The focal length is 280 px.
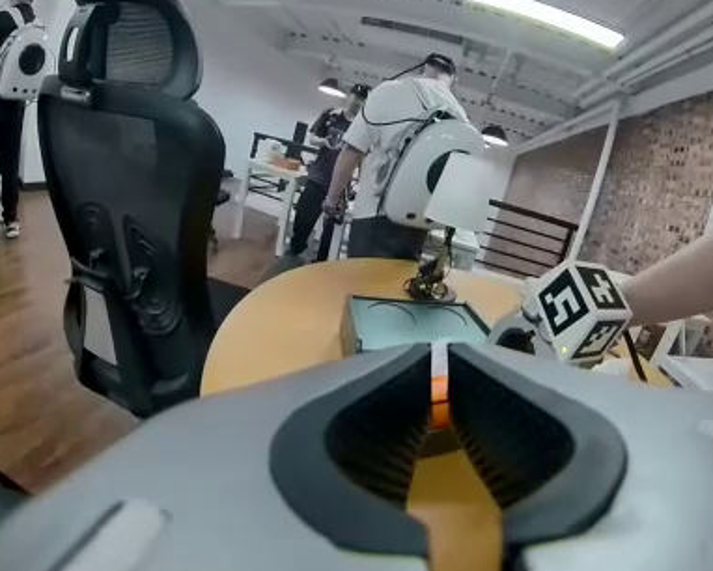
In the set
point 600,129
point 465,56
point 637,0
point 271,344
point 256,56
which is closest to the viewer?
point 271,344

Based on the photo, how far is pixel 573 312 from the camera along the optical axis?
214 mm

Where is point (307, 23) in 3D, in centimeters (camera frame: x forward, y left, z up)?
(362.8, 116.0, 437.3)

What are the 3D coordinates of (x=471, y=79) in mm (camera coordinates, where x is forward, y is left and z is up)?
(3461, -1746, 3308)

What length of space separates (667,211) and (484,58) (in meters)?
3.157

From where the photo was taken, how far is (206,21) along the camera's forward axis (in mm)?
2863

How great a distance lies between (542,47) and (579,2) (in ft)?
2.338

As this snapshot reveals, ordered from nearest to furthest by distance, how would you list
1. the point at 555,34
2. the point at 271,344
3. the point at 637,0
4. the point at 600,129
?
the point at 271,344, the point at 637,0, the point at 555,34, the point at 600,129

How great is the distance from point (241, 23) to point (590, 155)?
5766 mm

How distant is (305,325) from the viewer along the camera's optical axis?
558 millimetres

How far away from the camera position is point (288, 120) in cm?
543.9

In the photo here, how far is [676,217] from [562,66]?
210.1 centimetres

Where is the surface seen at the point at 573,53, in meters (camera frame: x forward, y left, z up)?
(1.736, -2.274, 2.442)

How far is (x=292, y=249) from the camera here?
2705 mm

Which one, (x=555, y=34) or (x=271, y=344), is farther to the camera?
(x=555, y=34)

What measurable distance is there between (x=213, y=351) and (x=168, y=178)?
26.9 centimetres

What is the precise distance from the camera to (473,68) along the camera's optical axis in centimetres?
316.8

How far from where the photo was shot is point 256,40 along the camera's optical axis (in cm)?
376.0

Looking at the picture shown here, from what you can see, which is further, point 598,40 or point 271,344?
point 598,40

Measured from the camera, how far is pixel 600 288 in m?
0.210

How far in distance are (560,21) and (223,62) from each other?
4.721 metres

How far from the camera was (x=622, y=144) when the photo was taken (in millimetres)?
1921

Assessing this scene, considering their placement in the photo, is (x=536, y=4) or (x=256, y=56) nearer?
(x=536, y=4)
